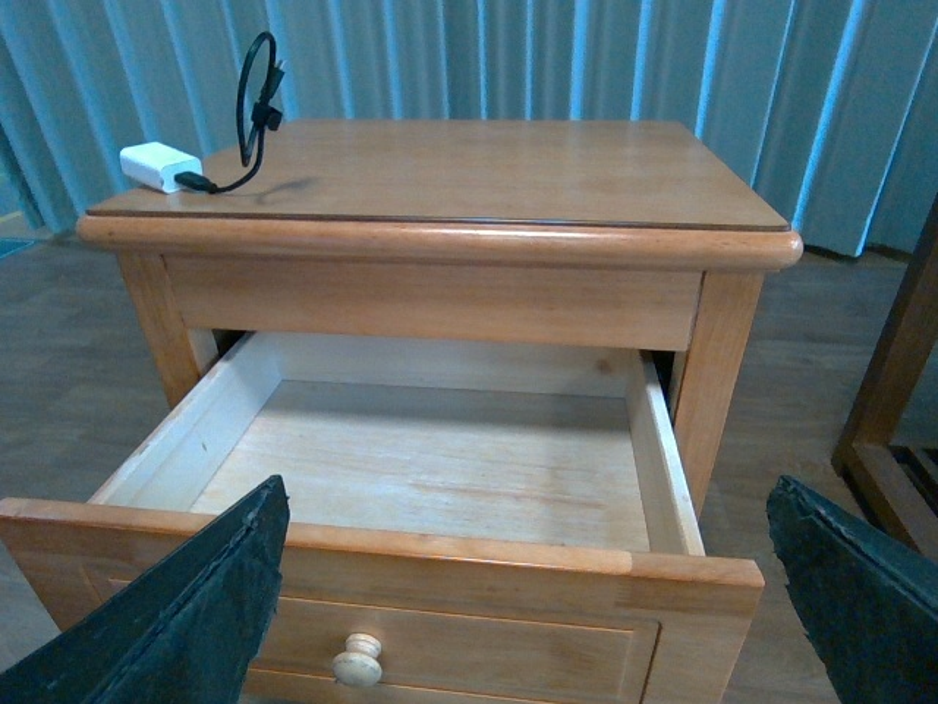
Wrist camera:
1. How far forward must the end effector still travel before its fingertips draw level with the round knob in cm?
Approx. 9.5 centimetres.
2. How far forward must the end effector still travel before its fingertips draw level with the drawer seen at (493, 521) in cm?
Approx. 22.8 centimetres.
3. How far forward must the end effector still travel before its fingertips draw level with the wooden furniture leg seen at (708, 370) in cm?
Approx. 27.9 centimetres.
